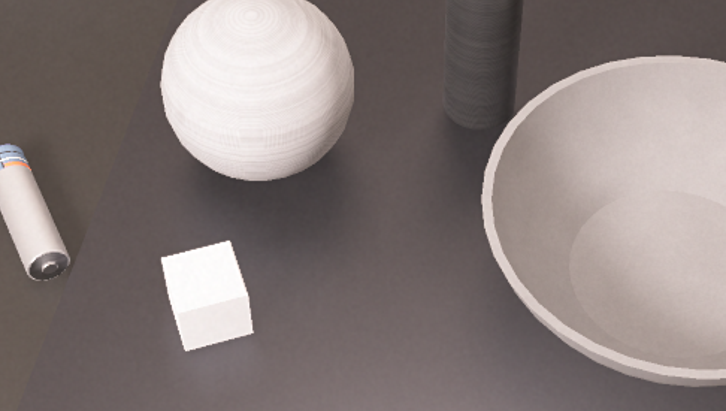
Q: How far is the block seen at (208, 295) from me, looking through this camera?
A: The block seen at (208, 295) sits about 0.49 m away.
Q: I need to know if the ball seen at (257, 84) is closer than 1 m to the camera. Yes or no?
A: yes
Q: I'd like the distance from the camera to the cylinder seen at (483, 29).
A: 0.52 m, roughly.
